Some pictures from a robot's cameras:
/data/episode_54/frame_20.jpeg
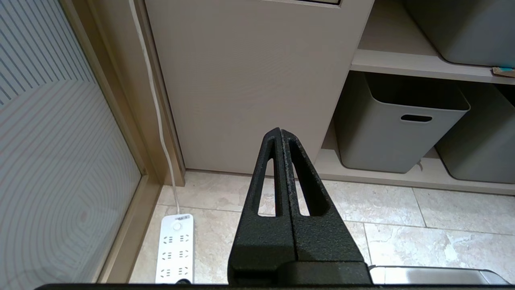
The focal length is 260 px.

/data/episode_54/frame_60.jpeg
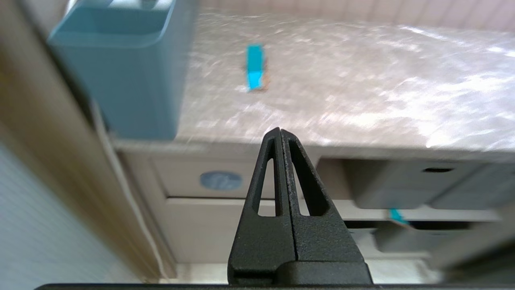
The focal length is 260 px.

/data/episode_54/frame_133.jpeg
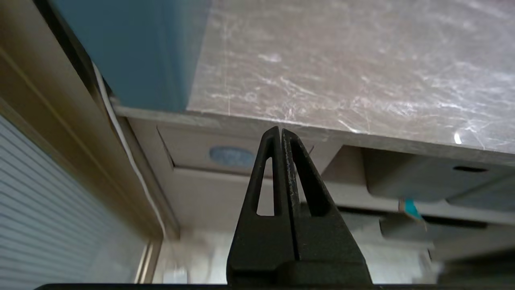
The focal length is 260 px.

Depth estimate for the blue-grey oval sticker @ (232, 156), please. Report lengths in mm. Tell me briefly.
Close to 593 mm.
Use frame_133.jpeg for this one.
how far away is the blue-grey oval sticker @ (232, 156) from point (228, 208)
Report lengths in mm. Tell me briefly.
338 mm or so.
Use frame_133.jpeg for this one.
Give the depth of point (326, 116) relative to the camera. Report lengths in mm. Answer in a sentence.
It's 418 mm away.
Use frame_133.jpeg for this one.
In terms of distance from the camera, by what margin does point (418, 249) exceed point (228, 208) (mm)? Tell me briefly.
349 mm.
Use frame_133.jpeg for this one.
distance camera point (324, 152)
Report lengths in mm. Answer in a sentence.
Point (324, 152) sits about 536 mm away.
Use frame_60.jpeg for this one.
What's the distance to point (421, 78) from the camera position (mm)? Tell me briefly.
Close to 635 mm.
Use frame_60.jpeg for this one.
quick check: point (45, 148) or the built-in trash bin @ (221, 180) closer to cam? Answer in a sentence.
Point (45, 148) is the nearer one.
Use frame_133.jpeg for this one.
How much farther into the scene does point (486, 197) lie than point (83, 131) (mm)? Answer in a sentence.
The gap is 339 mm.
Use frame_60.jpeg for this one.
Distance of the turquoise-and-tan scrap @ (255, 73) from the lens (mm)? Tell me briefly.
Roughly 575 mm.
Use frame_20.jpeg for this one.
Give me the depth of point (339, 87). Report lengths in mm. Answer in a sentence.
The camera is 599 mm from point (339, 87).
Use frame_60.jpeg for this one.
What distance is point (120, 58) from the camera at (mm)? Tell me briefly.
301 mm from the camera.
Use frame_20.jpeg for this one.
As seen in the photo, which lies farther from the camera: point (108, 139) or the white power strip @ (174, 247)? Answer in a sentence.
That would be the white power strip @ (174, 247).
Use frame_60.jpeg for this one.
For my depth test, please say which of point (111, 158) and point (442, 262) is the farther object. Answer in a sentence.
Point (442, 262) sits farther back.
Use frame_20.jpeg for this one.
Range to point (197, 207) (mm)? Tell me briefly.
Roughly 828 mm.
